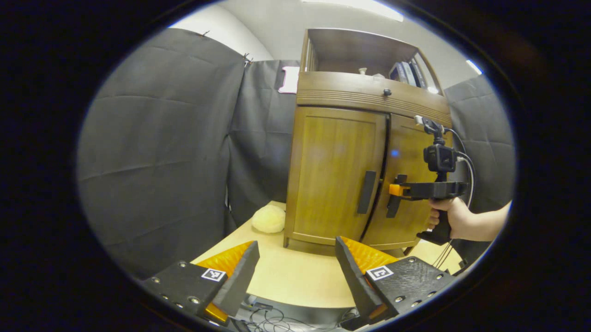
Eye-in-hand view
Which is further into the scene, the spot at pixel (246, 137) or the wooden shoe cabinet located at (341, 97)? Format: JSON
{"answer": "spot at pixel (246, 137)"}

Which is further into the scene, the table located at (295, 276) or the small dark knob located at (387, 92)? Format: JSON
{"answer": "table"}

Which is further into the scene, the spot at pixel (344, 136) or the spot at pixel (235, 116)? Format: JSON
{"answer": "spot at pixel (235, 116)"}

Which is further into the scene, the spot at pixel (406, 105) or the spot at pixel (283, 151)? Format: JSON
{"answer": "spot at pixel (283, 151)"}

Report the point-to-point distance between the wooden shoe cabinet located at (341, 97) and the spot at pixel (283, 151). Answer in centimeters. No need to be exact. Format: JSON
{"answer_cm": 73}

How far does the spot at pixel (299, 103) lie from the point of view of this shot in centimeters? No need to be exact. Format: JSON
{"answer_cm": 45}

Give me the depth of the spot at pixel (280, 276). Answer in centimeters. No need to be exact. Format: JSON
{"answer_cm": 41}

